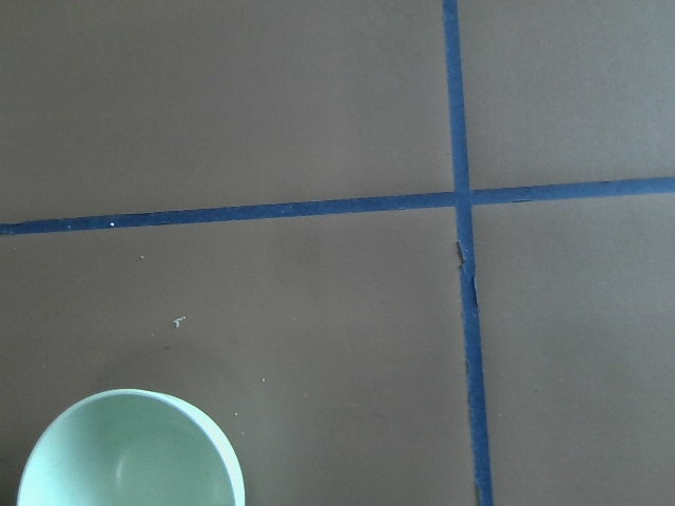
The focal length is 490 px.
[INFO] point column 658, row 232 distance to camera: 12 in.
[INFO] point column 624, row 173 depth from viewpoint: 12 in.
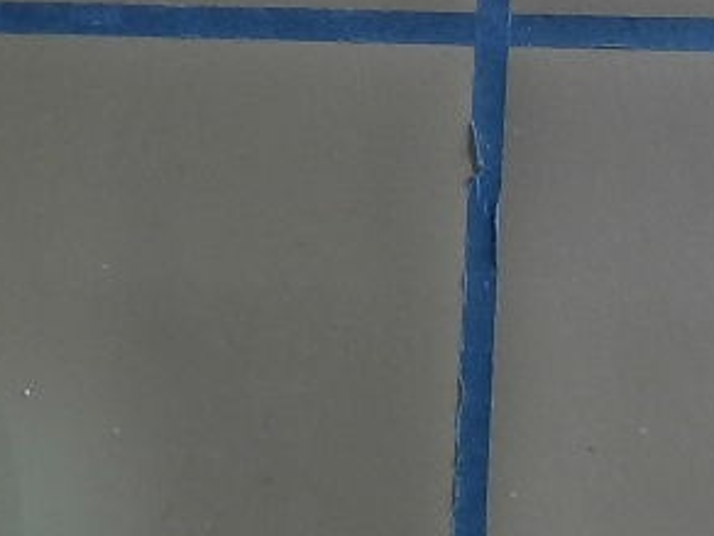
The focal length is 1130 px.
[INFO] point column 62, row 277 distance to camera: 14 in.
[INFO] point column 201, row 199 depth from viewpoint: 14 in.
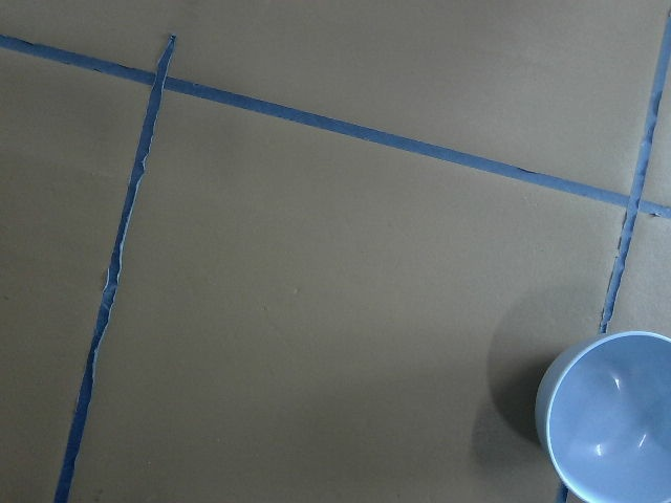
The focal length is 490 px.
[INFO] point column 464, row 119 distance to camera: 16 in.
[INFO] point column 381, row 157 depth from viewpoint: 16 in.
